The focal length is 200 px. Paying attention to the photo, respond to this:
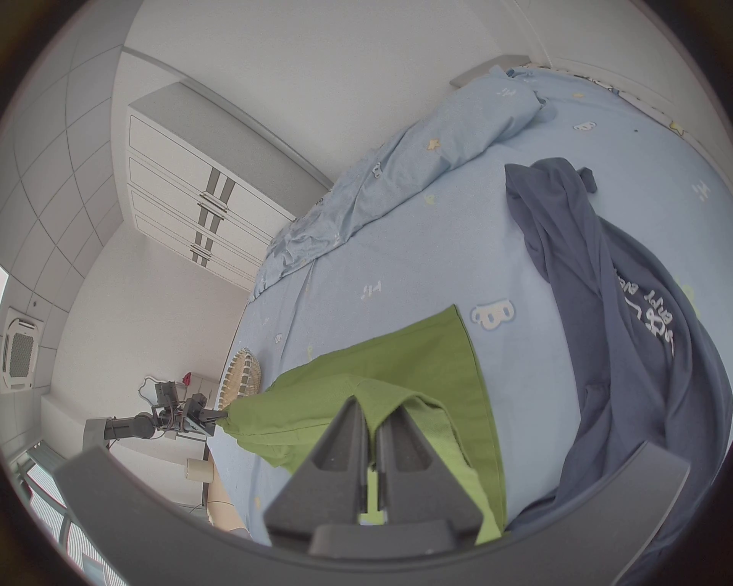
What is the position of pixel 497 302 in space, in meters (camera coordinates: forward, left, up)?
(0.208, -0.156, -0.010)

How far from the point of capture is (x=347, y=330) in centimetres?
37.8

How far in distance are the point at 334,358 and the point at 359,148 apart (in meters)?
1.48

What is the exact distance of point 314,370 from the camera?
37.4 cm

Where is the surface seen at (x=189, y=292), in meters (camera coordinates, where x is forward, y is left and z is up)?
(2.386, 2.673, 0.026)

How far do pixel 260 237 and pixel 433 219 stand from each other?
4.965 feet

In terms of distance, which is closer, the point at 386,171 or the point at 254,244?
the point at 386,171

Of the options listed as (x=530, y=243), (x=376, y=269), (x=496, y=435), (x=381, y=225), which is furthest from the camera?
(x=381, y=225)

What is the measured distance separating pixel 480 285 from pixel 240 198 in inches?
58.31

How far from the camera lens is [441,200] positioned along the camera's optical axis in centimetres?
36.0

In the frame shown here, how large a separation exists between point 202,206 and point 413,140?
62.73 inches

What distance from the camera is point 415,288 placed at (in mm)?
309

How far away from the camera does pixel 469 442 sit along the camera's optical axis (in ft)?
0.51

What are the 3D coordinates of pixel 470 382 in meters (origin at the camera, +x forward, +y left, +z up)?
(0.188, -0.114, -0.096)

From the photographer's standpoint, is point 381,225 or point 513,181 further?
point 381,225

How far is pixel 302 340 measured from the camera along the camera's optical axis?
0.49 meters

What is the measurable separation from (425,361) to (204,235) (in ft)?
6.84

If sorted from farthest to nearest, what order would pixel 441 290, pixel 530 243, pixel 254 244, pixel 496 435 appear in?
pixel 254 244, pixel 441 290, pixel 530 243, pixel 496 435

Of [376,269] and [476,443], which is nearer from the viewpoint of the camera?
[476,443]

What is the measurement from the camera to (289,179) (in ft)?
4.20

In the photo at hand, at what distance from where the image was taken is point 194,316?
8.345 feet

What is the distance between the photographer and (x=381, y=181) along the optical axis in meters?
0.48

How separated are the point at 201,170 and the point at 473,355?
163.2 cm
